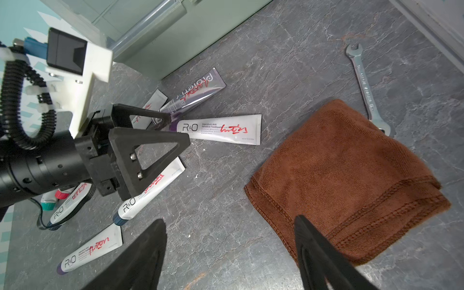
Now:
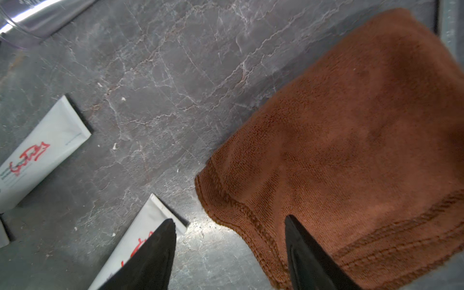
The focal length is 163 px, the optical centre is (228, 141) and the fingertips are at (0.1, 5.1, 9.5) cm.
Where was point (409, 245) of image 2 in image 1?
[377, 221]
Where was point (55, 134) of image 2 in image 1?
[168, 169]
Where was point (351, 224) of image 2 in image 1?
[338, 209]
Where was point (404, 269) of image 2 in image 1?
[379, 239]
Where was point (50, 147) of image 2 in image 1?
[164, 176]
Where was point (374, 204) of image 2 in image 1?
[349, 196]
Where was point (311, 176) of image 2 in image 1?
[308, 181]
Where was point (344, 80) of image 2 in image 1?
[314, 130]
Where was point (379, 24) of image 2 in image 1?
[327, 106]
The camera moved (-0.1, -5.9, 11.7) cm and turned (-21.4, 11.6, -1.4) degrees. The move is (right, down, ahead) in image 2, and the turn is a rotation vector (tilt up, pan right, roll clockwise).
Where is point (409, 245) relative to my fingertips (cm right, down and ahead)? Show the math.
In image 1: (377, 221)
Lens distortion: small
With the camera's turn undone = (377, 221) rotated by (21.4, -11.6, 1.4) degrees = (314, 151)
Shift in x = 314 - 409 = -95 px
Pixels from centre = 314 - 228 = 86 px
Depth = (focal length * move right - pixels from centre * move ahead) / shift = (163 * (-0.1) - 86 * 11.7) / (-95) = (-16.3 - 1006.2) / (-95) = -1022.5 / (-95) = 10.8 cm
Right of the camera ~ 12.1 cm
Down from the camera ~ 6.5 cm
From the fingertips = (right, down, depth) - fingertips = (12.1, 6.5, 10.8) - (0.1, 5.1, 9.5) = (12.0, 1.4, 1.3) cm
Between the fingers? no
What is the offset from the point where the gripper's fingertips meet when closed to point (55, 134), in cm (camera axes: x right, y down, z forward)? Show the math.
In image 1: (168, 169)
Lens distortion: small
With the camera's turn undone = (168, 169) rotated by (21.4, -11.6, 1.4) degrees = (126, 105)
Shift in x = 126 - 55 = 71 px
Pixels from centre = 126 - 228 = -102 px
Depth = (focal length * move right - pixels from centre * move ahead) / shift = (163 * (-0.1) - (-102) * 11.7) / 71 = (-16.3 - (-1193.4)) / 71 = 1177.1 / 71 = 16.6 cm
Right of the camera = (x - centre x) * depth / focal length = (55 - 228) * 16.6 / 163 = -17.6 cm
Down from the camera = (y - centre y) * depth / focal length = (134 - 141) * 16.6 / 163 = -0.7 cm
From the fingertips = (right, down, depth) - fingertips = (-17.6, -0.7, 16.6) - (0.1, 5.1, 9.5) = (-17.7, -5.8, 7.1) cm
Between the fingers? no
